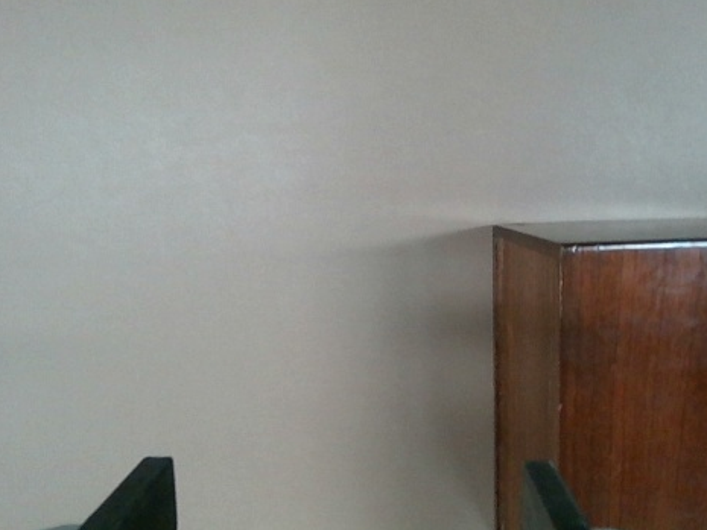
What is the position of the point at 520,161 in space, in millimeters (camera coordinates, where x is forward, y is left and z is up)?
(591, -170, 105)

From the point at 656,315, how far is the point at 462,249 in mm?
236

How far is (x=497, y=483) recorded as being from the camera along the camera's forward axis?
61.8 centimetres

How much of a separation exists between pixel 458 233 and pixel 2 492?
558 mm

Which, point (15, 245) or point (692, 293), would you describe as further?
point (15, 245)

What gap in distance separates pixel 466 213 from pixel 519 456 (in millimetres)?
241

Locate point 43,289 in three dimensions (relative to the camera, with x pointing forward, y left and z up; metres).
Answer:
(0.616, 0.316, -0.025)

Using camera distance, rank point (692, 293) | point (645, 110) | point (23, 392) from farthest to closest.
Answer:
point (23, 392)
point (645, 110)
point (692, 293)

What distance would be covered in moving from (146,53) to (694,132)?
555 millimetres

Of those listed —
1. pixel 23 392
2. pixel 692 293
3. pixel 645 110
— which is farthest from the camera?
pixel 23 392

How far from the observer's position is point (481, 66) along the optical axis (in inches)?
22.85

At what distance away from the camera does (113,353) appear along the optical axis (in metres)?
0.623

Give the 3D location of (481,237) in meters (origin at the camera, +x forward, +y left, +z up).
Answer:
(0.601, -0.132, 0.028)

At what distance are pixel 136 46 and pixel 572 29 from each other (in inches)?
16.94

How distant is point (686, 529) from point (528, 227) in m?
0.280

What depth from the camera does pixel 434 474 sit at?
24.91 inches

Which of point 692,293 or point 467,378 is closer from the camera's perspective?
point 692,293

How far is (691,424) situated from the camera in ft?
1.315

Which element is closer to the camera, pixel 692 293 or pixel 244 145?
pixel 692 293

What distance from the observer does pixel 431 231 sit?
60.1cm

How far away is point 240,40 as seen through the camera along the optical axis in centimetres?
58.3

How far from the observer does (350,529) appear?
64.2 centimetres

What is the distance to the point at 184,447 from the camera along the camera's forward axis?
2.081ft
